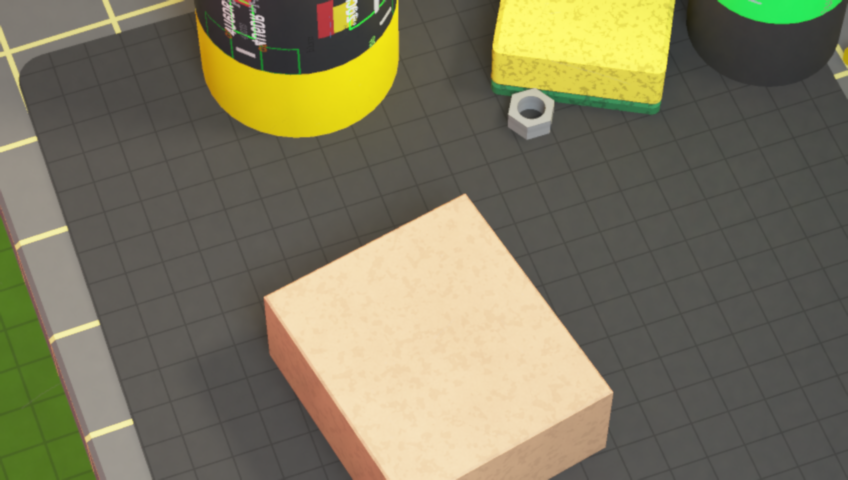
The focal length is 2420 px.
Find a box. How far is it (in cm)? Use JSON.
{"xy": [437, 359], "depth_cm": 81.9}
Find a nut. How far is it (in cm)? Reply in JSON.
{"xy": [535, 103], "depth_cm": 92.2}
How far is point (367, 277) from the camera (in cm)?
83.6
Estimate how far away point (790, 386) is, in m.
0.861
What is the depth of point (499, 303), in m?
0.831
